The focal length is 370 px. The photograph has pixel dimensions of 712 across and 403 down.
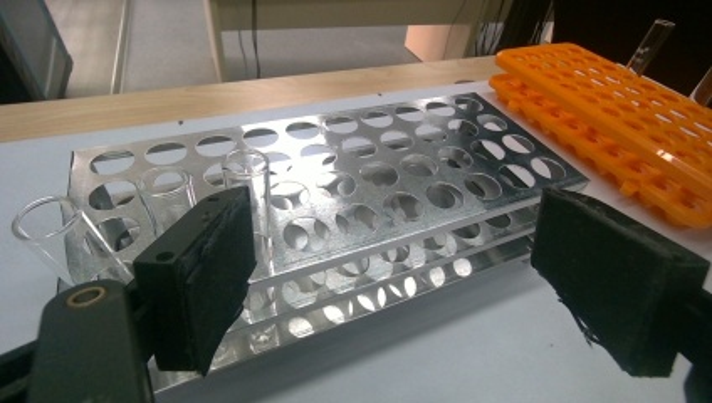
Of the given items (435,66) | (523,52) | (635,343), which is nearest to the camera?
(635,343)

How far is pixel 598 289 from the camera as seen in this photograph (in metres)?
0.076

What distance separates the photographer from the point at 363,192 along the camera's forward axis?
0.561 ft

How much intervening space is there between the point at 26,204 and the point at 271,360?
7.95 inches

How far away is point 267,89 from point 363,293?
307 millimetres

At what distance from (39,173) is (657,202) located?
0.466m

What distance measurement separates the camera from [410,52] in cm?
220.4

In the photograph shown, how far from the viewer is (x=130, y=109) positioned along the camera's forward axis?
1.197 feet

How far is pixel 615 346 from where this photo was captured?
0.072m

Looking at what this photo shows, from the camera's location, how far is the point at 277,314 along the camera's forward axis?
15.9 cm

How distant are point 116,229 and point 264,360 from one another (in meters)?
0.094

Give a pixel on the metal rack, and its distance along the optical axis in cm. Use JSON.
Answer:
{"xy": [353, 180], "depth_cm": 17.6}

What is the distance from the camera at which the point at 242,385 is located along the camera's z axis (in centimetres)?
17.5

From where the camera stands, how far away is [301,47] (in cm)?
210.3

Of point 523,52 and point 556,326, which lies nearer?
point 556,326

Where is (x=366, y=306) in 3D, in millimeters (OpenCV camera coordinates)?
(6, 55, 193)

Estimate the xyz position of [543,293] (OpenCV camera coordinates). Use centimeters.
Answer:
(12.0, 5.8, 23.1)

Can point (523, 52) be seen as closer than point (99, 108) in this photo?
No
